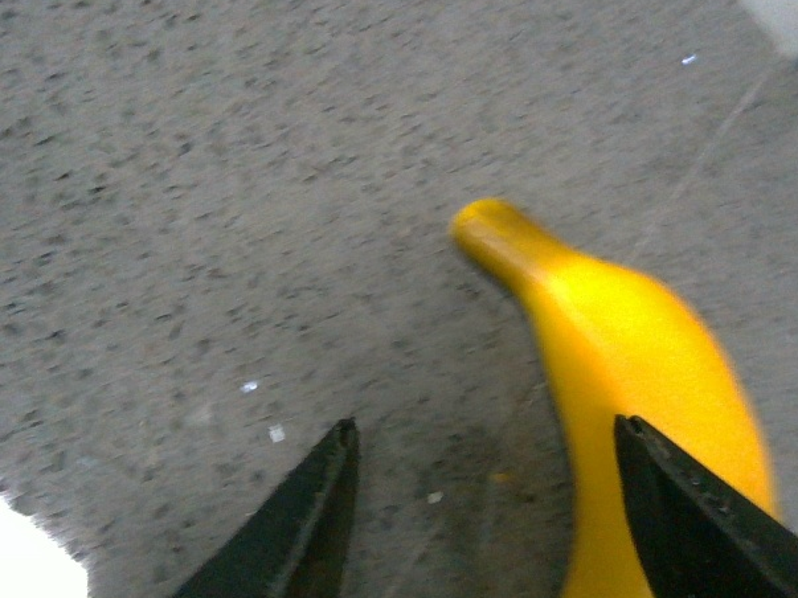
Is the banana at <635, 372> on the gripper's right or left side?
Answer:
right
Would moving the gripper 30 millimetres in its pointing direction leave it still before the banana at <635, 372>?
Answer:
no
